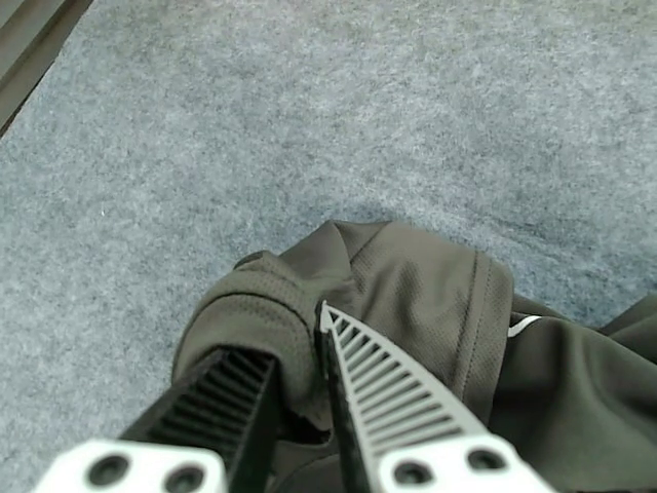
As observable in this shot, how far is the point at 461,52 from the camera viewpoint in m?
0.267

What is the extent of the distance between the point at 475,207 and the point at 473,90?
0.070m

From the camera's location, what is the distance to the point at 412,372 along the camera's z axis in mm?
99

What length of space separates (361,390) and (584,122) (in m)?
0.208

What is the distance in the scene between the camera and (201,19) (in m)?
0.330

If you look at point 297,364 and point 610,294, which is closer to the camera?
point 297,364

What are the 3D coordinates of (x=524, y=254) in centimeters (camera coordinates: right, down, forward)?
(9.4, 0.3, 22.4)

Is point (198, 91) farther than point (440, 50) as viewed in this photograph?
Yes

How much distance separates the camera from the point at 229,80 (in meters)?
0.306

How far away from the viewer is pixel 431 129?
0.257m

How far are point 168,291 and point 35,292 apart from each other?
0.316 ft

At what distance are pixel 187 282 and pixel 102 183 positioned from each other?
0.101 m

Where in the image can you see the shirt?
[411, 298]

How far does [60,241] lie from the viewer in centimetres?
30.1

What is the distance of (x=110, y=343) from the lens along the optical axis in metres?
0.269

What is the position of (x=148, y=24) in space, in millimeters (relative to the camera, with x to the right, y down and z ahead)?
(-132, -164, 343)

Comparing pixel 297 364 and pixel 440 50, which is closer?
pixel 297 364

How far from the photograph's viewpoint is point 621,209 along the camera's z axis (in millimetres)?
218
